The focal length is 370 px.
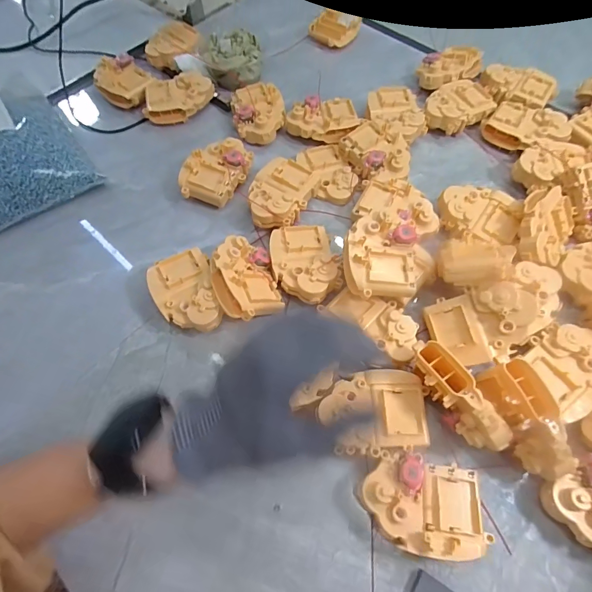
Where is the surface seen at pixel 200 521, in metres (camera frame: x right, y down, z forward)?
(-0.084, 0.199, 0.328)

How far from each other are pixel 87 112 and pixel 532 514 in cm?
135.2

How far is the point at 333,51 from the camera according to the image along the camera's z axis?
631 millimetres

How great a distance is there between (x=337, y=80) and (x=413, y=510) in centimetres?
59.6

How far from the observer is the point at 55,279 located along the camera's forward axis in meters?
0.44

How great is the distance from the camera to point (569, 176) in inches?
17.26

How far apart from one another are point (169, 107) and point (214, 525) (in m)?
0.54

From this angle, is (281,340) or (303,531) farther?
(303,531)

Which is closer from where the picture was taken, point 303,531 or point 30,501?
point 30,501

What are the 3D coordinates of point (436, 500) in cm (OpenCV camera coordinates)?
(11.5, 16.8, 30.5)

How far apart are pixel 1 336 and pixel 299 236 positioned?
344 millimetres

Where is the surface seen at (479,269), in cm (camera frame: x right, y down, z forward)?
(17.5, -2.5, 35.5)

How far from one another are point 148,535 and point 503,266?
0.40 m

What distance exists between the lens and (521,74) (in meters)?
0.55

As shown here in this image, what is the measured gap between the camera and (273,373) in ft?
0.68

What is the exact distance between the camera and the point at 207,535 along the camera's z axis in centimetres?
32.5

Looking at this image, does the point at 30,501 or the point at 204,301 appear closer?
the point at 30,501

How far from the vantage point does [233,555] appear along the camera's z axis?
319mm

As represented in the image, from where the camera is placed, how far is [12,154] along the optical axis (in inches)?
18.03

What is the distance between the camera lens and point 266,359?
0.21 m

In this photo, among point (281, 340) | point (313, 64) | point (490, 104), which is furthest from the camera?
point (313, 64)

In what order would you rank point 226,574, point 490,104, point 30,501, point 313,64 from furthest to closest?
point 313,64 > point 490,104 > point 226,574 > point 30,501

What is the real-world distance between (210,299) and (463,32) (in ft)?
2.13
